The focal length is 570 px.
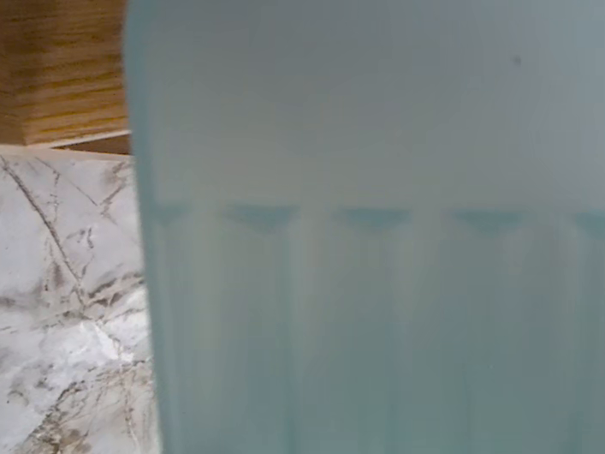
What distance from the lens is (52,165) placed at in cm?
36.5

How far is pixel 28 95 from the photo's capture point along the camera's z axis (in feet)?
0.629

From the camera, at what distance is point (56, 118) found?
0.193 metres

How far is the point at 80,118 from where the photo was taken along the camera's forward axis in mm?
193

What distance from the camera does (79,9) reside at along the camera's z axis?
0.188 metres

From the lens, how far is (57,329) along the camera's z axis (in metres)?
0.374

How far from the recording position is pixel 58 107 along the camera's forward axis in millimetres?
192

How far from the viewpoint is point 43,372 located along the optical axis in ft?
1.234

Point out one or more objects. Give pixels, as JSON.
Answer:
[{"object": "light blue case", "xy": [435, 188]}]

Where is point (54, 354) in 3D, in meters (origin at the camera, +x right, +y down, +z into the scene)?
(-0.133, 0.065, 0.375)
